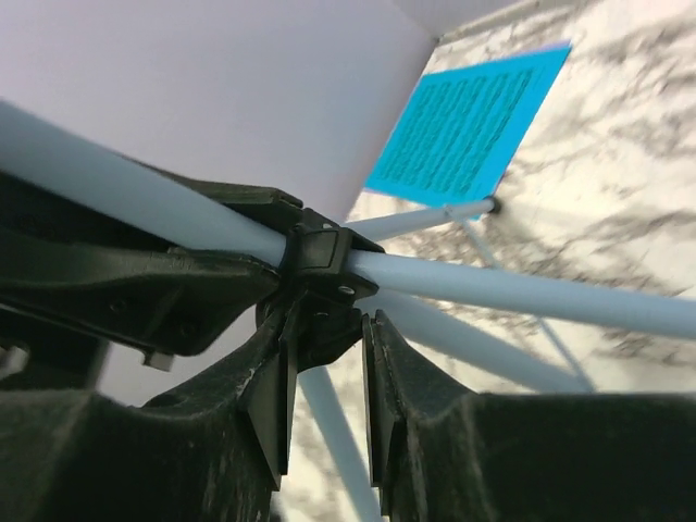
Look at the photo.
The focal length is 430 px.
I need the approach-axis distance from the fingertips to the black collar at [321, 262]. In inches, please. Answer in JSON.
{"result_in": 0.4}
